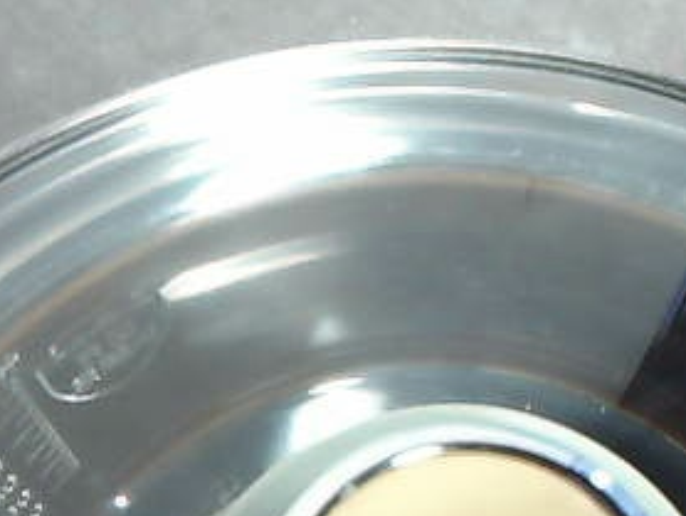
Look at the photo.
Q1. How much distance separates the camera from the surface at column 75, row 262? No need to be exact.
A1. 0.20 m

Q2. Depth estimate for the lid at column 151, row 401, please. No need to be exact.
A2. 0.21 m

Q3. Distance of the surface at column 425, row 166 from the lens? No need to be exact.
A3. 0.22 m

Q4. From the camera, how far is the surface at column 99, row 285? No need to be exact.
A4. 0.20 m

Q5. depth from camera for the surface at column 161, row 245
No need to be exact.
A5. 0.21 m

Q6. Estimate the camera's range to the surface at column 647, row 154. No need to be exact.
A6. 0.21 m

Q7. How much distance separates the camera from the surface at column 499, row 235? No need to be exact.
A7. 0.22 m

Q8. So how far away from us is the surface at column 396, row 65 in this picture? No need to be exact.
A8. 0.22 m

